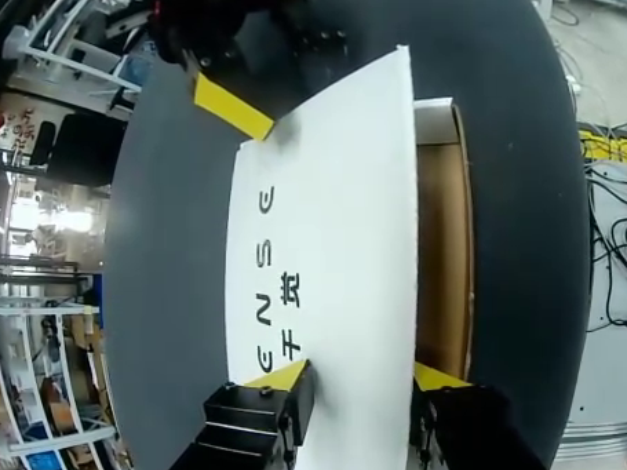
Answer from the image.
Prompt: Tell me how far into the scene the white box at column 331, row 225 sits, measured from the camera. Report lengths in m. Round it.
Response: 0.12

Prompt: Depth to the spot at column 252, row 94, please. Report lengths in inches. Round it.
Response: 4

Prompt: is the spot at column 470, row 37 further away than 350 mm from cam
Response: No

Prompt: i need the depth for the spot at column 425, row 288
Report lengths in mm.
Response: 150

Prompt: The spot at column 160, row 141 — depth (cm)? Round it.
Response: 38

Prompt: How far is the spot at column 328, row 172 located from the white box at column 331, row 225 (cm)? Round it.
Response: 2

